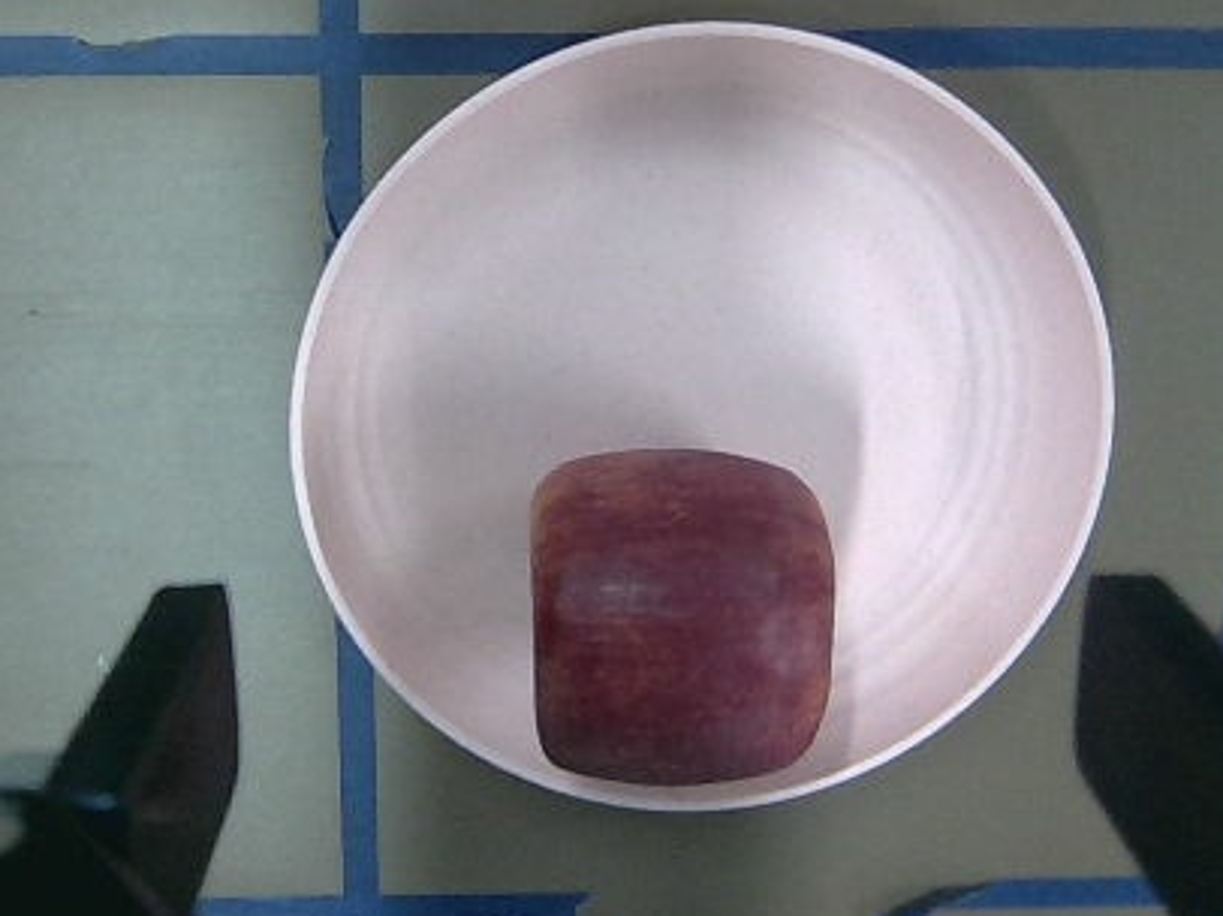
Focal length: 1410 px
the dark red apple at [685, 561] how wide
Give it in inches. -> I'd say 2.5 in.
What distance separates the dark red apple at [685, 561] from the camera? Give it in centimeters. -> Roughly 29.5 cm.
